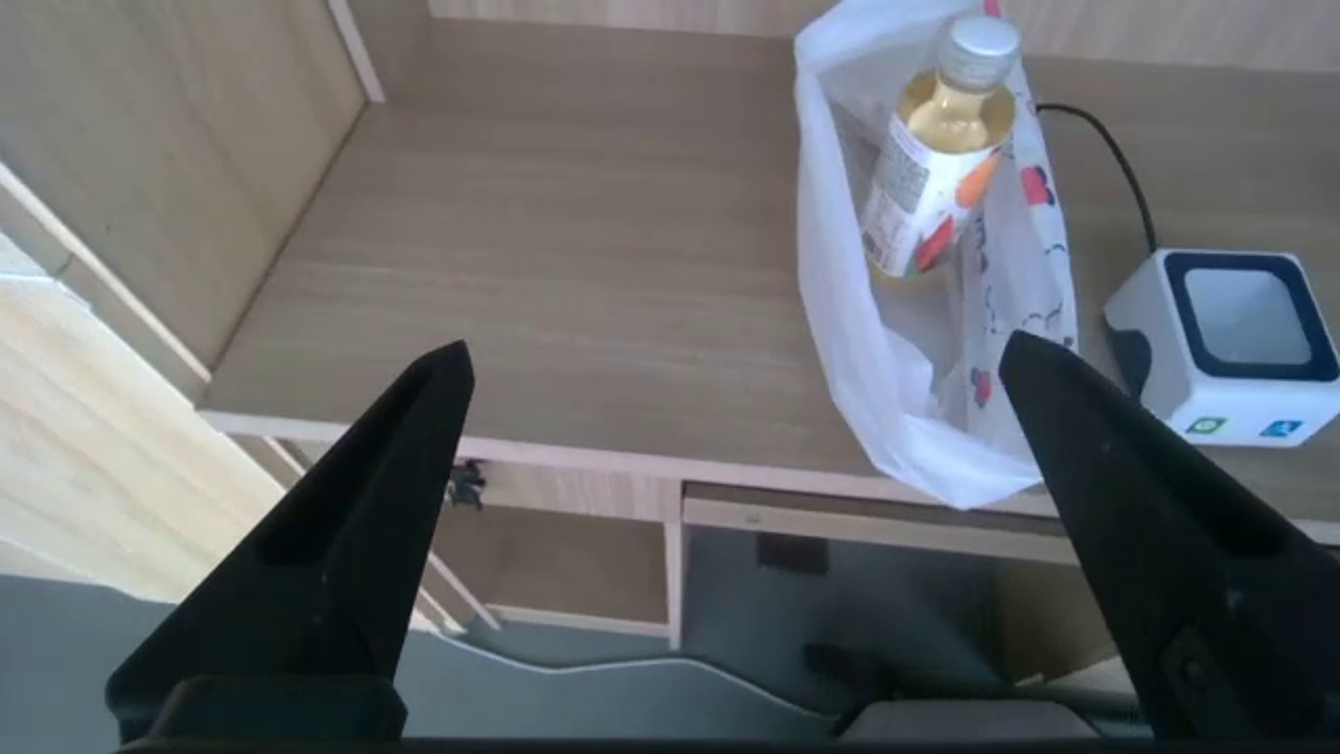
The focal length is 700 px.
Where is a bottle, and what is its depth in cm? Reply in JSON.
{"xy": [951, 122], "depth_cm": 39.7}
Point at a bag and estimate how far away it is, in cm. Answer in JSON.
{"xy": [1008, 300], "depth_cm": 41.2}
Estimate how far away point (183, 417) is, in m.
0.48
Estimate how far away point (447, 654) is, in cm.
104.8
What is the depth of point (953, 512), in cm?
52.1
